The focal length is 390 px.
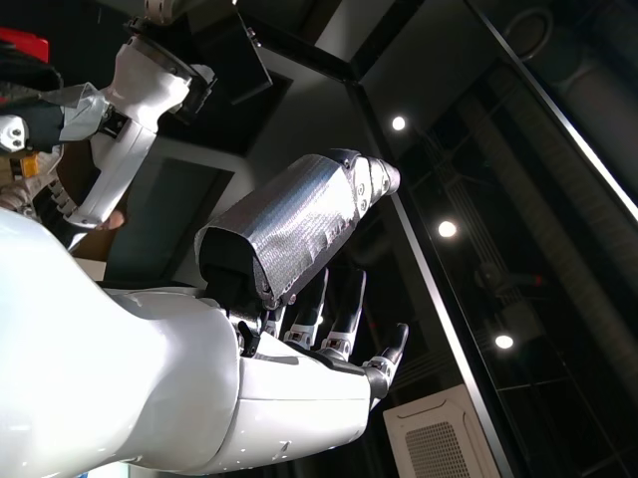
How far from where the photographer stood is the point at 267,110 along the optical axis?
3617mm

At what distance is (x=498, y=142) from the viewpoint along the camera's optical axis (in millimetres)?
3406

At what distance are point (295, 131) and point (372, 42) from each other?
305.3cm

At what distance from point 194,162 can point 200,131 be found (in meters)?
0.357

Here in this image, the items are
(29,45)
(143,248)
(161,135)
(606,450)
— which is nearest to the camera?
(29,45)

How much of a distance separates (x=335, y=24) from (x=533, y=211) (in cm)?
211.4

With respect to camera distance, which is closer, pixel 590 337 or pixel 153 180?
pixel 590 337

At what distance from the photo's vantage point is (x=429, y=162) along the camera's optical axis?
153.59 inches

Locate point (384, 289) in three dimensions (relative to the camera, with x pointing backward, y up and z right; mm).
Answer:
(-4146, -510, 654)

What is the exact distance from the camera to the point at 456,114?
3.736 metres

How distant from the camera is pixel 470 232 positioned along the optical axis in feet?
11.481

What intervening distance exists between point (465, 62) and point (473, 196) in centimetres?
119.7

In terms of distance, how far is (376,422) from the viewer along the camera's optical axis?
12.164ft

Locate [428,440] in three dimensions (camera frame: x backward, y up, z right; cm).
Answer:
(-297.3, -153.4, 81.0)

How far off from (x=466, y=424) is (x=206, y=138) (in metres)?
3.292

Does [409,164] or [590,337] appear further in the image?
[409,164]

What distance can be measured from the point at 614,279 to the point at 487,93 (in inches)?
74.43

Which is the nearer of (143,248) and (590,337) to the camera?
(590,337)

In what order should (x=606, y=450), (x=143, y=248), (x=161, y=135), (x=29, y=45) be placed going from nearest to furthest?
(x=29, y=45), (x=606, y=450), (x=161, y=135), (x=143, y=248)

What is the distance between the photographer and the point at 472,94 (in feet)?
11.910

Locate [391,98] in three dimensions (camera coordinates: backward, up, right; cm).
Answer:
(-361.1, 133.2, 63.7)

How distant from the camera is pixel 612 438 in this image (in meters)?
2.620

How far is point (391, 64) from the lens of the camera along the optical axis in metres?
3.344
